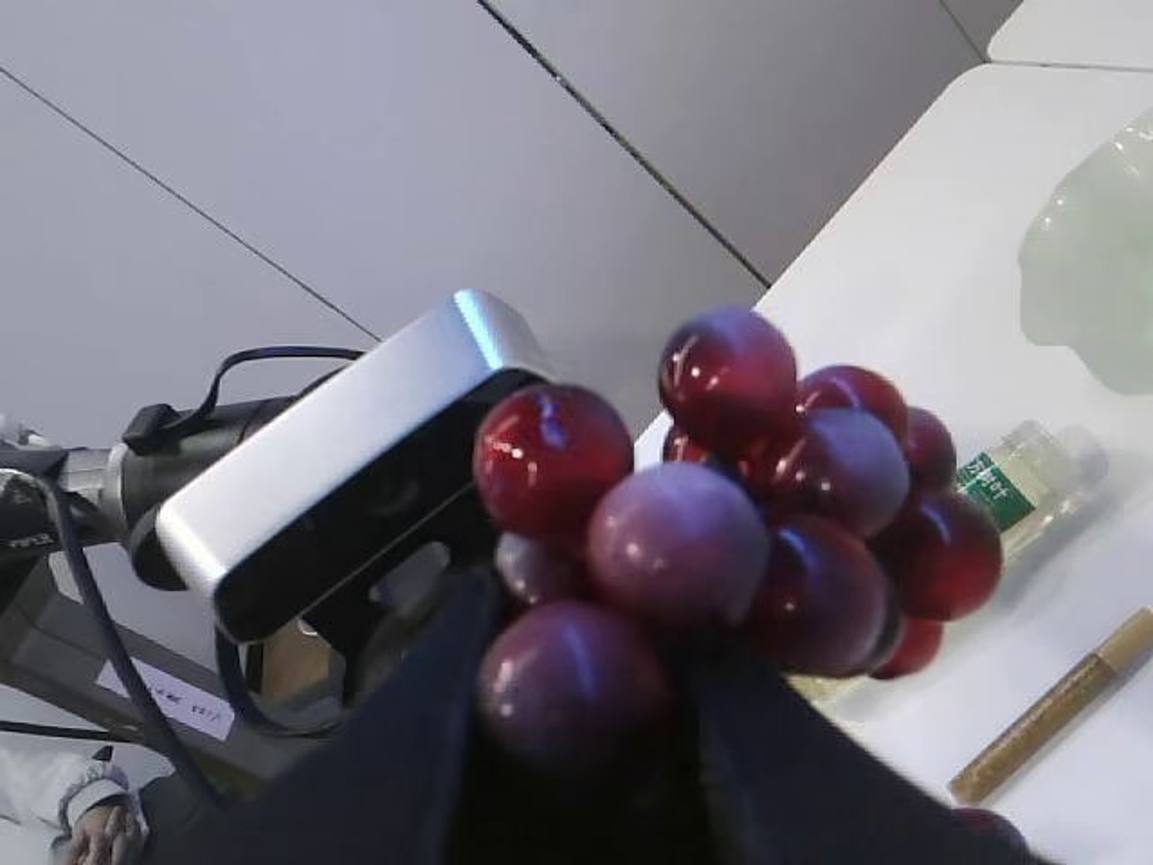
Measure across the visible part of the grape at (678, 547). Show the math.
Real span ≈ 1.8 cm
Edges: (641, 618), (718, 474)
Span in pixels = √((718 − 641)² + (618 − 474)²) = 163 px
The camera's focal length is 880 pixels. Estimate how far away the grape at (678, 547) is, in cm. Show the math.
Distance = focal length × real span / span in pixels = 880 × 1.8 / 163 = 9.7 cm
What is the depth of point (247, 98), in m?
1.067
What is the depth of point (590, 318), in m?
1.299
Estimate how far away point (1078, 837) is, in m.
0.399
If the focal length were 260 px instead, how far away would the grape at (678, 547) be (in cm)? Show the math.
Distance = focal length × real span / span in pixels = 260 × 1.8 / 163 = 2.9 cm
